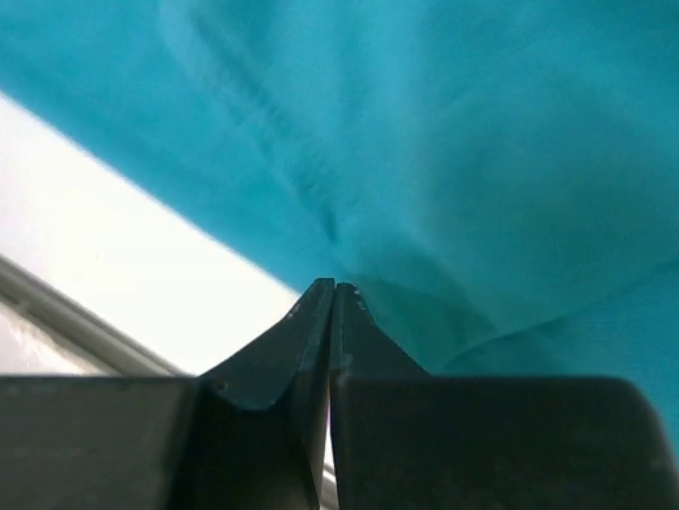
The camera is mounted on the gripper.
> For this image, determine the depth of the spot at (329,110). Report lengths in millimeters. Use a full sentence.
The distance from the camera to the spot at (329,110) is 151 millimeters.
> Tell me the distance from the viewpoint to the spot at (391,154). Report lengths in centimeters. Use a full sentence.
The z-distance from the camera to the spot at (391,154) is 14.5 centimeters.
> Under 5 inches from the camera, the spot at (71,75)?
Nope.
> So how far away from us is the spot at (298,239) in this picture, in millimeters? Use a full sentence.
Seen from the camera, the spot at (298,239) lies at a depth of 179 millimeters.
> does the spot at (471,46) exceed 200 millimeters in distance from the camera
Nope.
